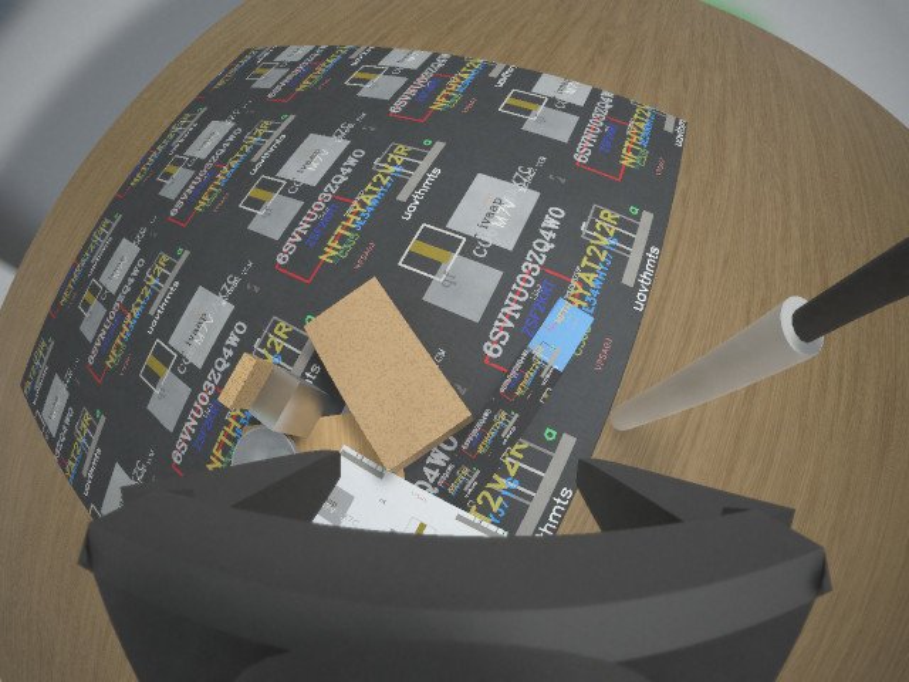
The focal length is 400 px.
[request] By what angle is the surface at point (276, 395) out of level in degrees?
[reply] 0
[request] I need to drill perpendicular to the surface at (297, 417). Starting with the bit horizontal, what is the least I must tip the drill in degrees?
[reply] 0
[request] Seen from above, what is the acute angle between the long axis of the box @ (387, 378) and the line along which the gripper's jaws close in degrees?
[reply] 53
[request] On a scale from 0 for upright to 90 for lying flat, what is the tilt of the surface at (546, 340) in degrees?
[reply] 90
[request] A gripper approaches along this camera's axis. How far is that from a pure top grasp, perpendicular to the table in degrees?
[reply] 19
